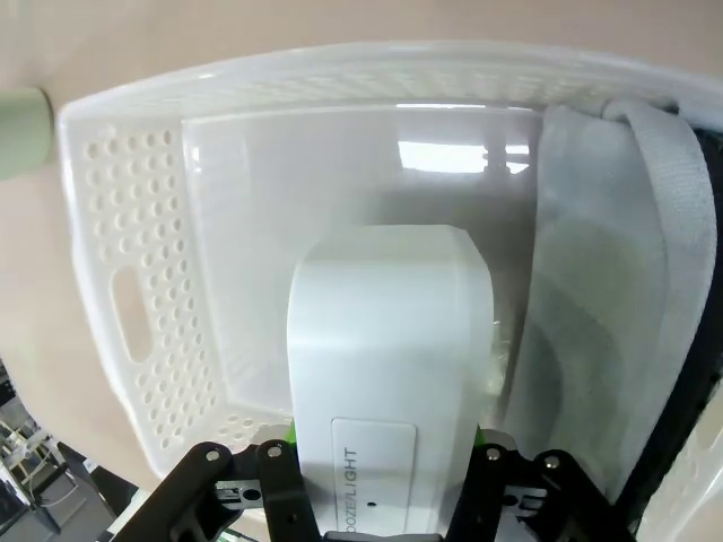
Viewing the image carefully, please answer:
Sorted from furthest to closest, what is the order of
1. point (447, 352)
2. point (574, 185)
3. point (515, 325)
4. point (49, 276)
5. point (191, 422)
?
point (49, 276), point (191, 422), point (515, 325), point (574, 185), point (447, 352)

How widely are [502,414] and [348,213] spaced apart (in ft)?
0.409

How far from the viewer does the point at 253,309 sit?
0.228 meters

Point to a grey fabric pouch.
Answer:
(599, 283)

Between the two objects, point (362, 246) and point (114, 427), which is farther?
point (114, 427)

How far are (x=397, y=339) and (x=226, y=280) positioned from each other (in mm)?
169

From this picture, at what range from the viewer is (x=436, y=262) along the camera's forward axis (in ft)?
0.272

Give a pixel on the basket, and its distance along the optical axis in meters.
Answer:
[125,226], 0.172 meters

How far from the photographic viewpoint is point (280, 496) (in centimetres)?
8.6

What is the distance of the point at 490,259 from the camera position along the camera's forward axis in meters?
0.168

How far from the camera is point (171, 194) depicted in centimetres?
19.6

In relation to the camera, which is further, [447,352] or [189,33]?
[189,33]

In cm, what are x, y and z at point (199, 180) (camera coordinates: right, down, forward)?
(-8.3, -5.6, 20.7)

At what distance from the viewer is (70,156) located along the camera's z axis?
137 millimetres

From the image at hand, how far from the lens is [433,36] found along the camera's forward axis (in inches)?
5.65

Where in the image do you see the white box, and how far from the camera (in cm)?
(384, 340), 8.0 cm

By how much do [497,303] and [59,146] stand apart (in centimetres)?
33.0

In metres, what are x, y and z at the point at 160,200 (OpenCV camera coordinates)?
(-0.098, -0.042, 0.190)

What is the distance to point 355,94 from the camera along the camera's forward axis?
15.1 centimetres
